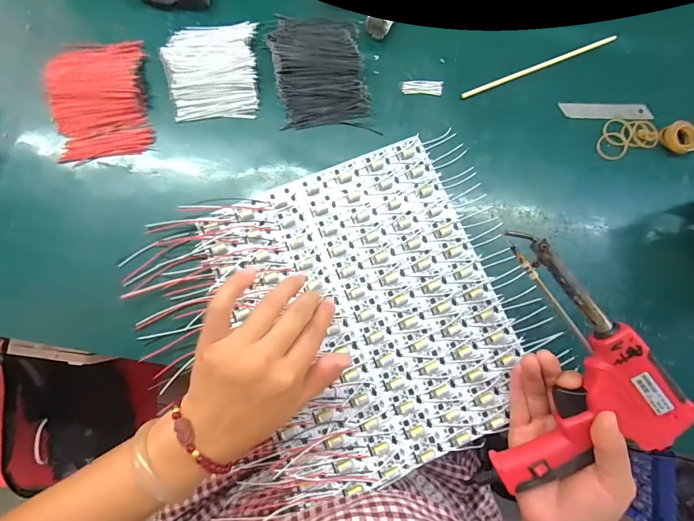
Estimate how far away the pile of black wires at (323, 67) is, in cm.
38.7
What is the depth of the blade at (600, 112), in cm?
39.9
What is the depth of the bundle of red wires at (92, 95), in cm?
36.7
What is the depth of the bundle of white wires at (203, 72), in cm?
38.1
